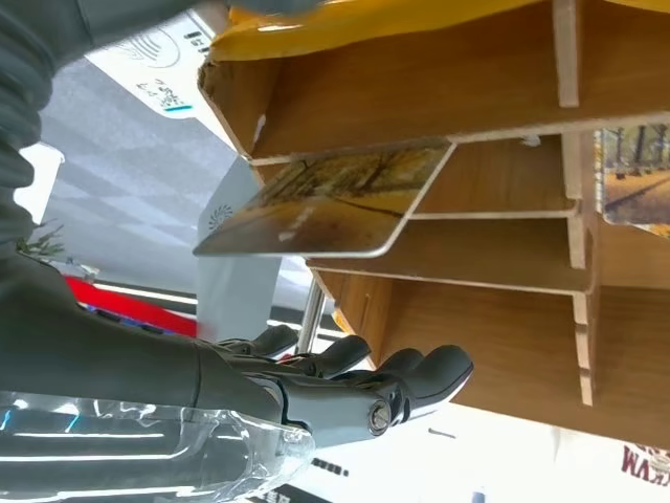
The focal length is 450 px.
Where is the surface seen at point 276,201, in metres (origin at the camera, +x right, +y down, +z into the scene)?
(-0.014, -0.012, 0.113)

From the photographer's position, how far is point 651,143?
0.127m

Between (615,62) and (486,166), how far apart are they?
38 mm

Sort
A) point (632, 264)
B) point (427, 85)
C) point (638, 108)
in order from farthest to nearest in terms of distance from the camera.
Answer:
point (632, 264), point (427, 85), point (638, 108)

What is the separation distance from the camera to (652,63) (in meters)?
0.087

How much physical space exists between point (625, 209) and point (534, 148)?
0.171ft

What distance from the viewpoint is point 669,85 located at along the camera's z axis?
0.275ft

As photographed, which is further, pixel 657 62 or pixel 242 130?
pixel 242 130

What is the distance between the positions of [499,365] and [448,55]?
12.8cm

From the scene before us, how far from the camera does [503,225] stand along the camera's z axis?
0.138 metres

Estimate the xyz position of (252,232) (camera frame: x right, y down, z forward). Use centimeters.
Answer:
(-1.8, -0.4, 10.1)

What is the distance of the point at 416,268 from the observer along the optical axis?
14.6 cm

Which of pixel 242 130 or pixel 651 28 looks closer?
pixel 651 28

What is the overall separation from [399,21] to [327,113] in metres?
0.037

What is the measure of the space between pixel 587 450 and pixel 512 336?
482 millimetres

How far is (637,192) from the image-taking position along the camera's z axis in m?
0.139

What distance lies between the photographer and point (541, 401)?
6.86 inches

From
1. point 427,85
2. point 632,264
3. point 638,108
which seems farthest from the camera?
point 632,264

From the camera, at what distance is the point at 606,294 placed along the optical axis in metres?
0.176

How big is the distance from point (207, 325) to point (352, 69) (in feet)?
3.750

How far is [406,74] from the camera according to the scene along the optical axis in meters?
0.119

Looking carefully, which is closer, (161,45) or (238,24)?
(238,24)

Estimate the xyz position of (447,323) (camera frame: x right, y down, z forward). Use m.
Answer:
(0.051, 0.033, 0.206)
